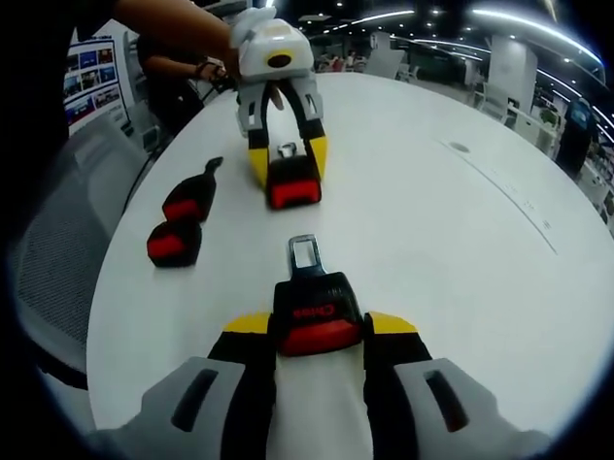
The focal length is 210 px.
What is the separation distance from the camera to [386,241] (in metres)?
0.177

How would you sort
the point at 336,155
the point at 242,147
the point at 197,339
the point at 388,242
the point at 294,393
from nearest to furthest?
the point at 294,393 → the point at 197,339 → the point at 388,242 → the point at 336,155 → the point at 242,147

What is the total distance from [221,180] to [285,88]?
0.158m

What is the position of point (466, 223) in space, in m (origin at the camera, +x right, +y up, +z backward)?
(0.178, 0.007, -0.180)

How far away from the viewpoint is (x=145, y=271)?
0.574ft

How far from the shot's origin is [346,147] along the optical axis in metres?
0.314

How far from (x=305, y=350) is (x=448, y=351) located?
0.339 ft

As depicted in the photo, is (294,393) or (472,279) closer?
(294,393)

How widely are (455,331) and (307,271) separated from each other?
0.417ft

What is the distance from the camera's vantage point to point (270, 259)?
6.93 inches

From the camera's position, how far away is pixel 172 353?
0.383 ft

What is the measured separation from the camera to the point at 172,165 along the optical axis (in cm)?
35.9

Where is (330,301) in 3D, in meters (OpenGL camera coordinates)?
(0.014, -0.043, -0.117)

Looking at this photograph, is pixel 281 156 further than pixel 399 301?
Yes

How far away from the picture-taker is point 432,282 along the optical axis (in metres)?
0.143

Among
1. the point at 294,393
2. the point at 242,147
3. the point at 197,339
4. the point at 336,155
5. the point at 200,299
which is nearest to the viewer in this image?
the point at 294,393

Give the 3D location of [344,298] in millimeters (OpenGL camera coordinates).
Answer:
(22, -41, -118)

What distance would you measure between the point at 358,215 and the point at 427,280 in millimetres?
93

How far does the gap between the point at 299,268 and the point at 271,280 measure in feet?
0.085

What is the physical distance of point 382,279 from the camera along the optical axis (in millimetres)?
152

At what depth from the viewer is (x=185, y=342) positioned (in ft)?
0.410

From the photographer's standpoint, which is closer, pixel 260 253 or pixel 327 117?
pixel 260 253
